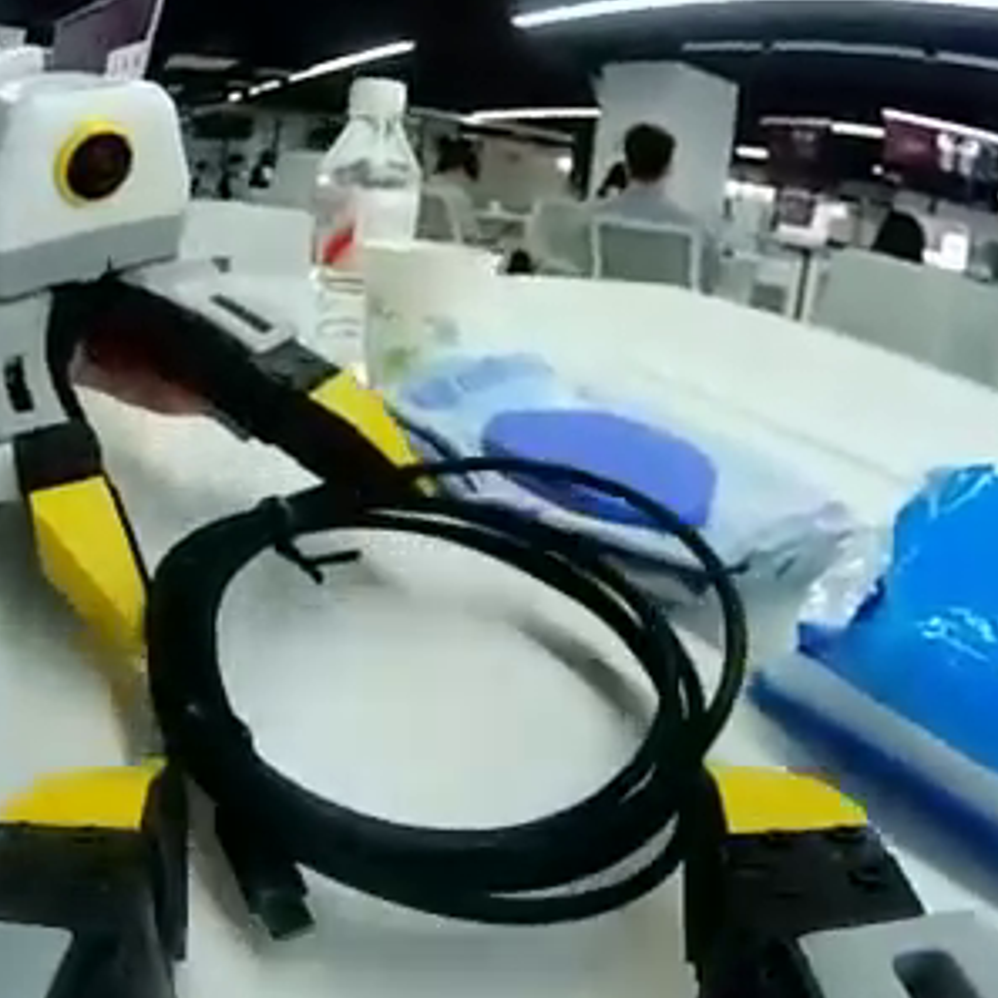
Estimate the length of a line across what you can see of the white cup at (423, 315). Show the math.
True size ≈ 5.4 cm
Endpoints: (367, 315), (475, 315)
Size in pixels = 475 − 367 = 108 px
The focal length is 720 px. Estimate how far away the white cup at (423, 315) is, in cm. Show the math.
Distance from the camera = focal length × true size ÷ size in pixels = 720 × 5.4 ÷ 108 = 36.0 cm
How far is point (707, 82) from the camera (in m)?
4.372
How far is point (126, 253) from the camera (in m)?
0.212
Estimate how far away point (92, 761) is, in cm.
13.3
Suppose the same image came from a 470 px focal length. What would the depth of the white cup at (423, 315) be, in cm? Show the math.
Distance from the camera = focal length × true size ÷ size in pixels = 470 × 5.4 ÷ 108 = 23.5 cm
